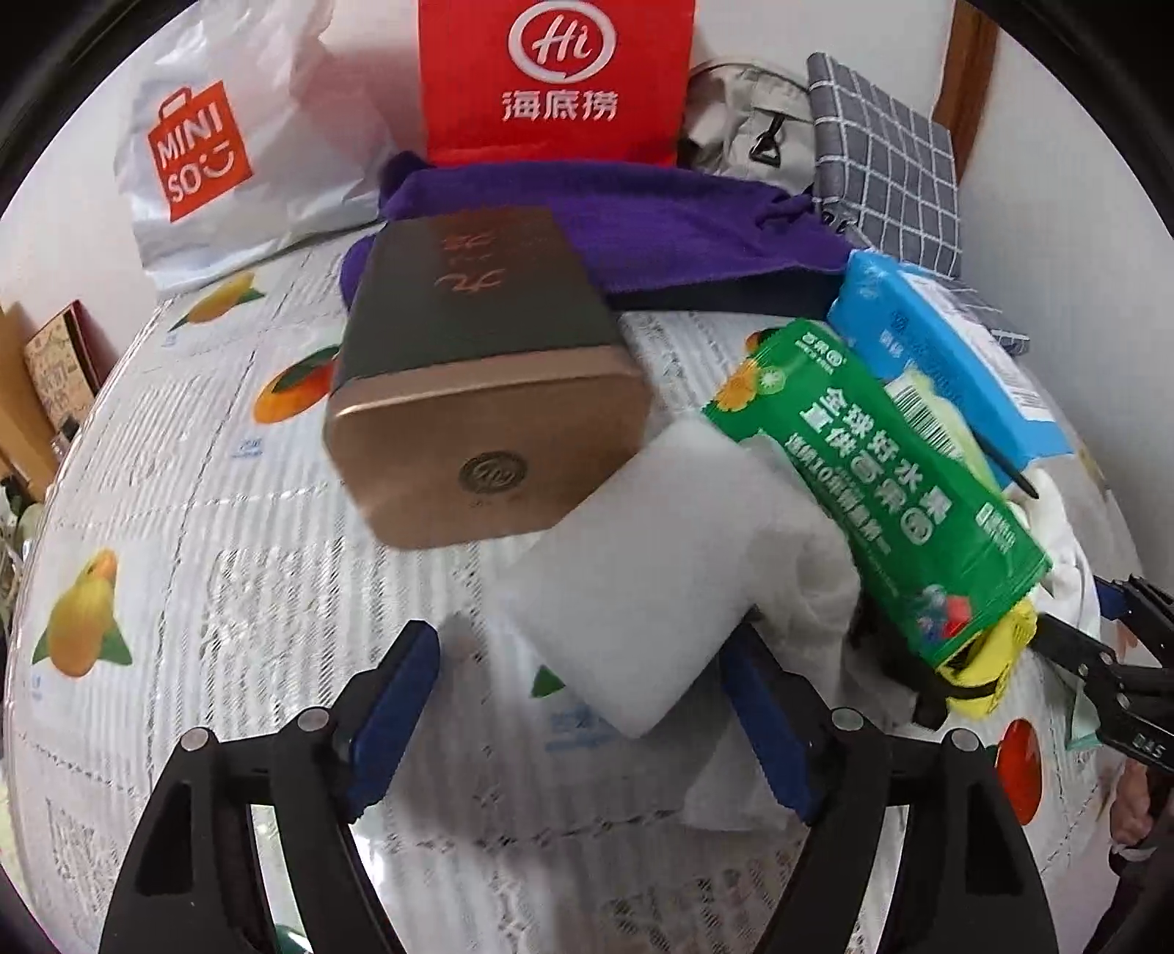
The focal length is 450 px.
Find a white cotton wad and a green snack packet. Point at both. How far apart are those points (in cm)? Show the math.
White cotton wad: at (637, 588), depth ≈ 10.0 cm
Green snack packet: at (943, 555), depth ≈ 9.3 cm
Offset across the image ≈ 8.6 cm
Depth offset = 10.0 − 9.3 = 0.7 cm
Total distance = √(offset across the image² + depth offset²) = √(8.6² + 0.7²) = 8.6 cm
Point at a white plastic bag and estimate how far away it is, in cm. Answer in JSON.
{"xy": [279, 180], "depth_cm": 19.9}
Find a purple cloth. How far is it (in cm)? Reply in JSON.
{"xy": [646, 227], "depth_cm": 28.6}
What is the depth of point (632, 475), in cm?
11.7
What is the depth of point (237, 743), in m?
0.060
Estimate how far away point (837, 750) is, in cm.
6.3
